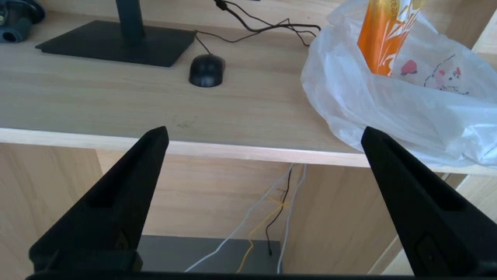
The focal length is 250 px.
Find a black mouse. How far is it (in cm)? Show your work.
Position in the image: (207, 70)
Opposite edges: (189, 70), (224, 70)
Apparent span = 224 - 189 = 35 px
True span ≈ 5.0 cm
Distance from the camera = focal length × true span / apparent span = 250 × 5.0 / 35 = 35.7 cm
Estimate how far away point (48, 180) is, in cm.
64.1
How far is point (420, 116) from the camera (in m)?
0.21
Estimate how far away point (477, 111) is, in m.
0.18
